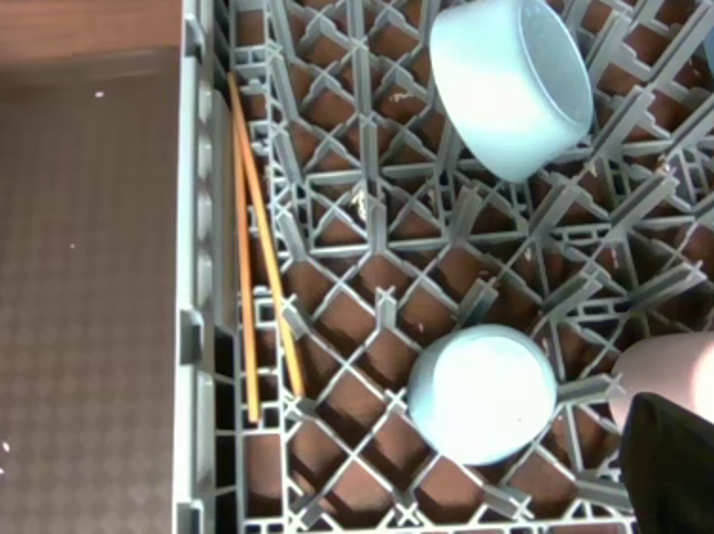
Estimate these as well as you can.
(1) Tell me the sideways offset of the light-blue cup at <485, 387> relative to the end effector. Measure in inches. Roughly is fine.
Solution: 3 to the right
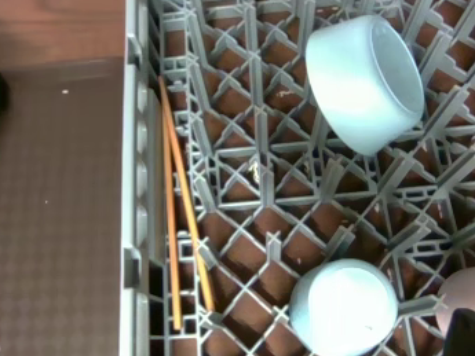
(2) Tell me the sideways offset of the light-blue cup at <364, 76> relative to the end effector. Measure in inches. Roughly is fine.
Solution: 4 to the right
